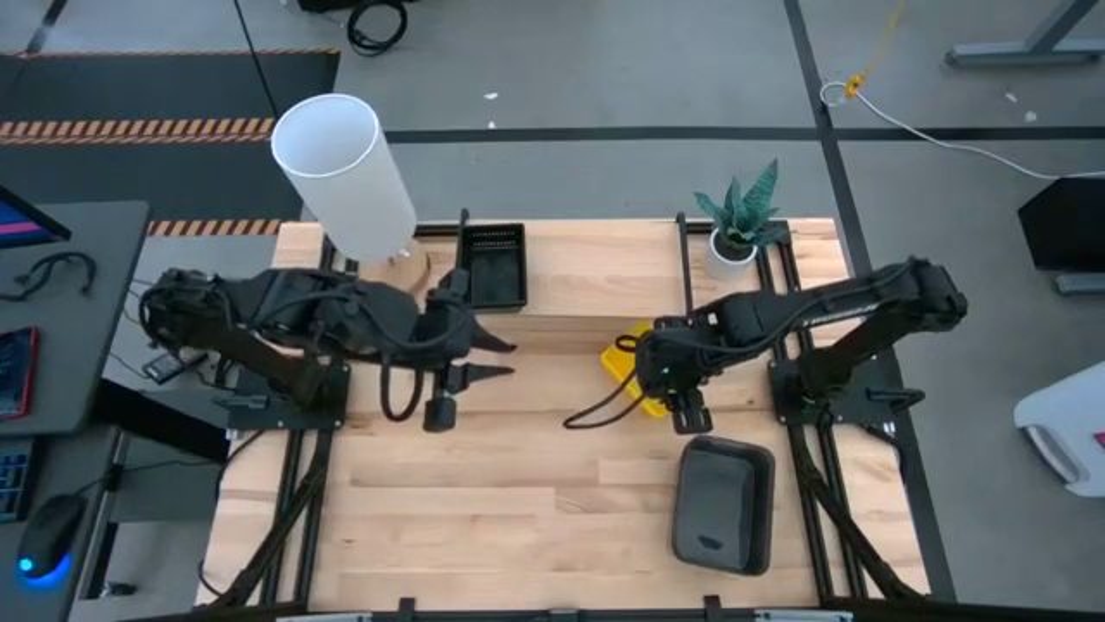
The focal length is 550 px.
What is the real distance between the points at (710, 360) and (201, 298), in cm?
58.1
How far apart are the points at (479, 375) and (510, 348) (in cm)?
5.7
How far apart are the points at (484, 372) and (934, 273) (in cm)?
57.1
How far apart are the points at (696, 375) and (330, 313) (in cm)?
48.6
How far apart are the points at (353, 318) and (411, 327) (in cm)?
10.3
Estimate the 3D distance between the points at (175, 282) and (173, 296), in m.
0.020
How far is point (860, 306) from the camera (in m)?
0.643
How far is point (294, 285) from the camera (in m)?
0.538
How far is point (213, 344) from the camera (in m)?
0.727
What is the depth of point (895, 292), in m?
0.639
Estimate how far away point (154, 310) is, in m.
0.621
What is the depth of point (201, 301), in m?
0.579
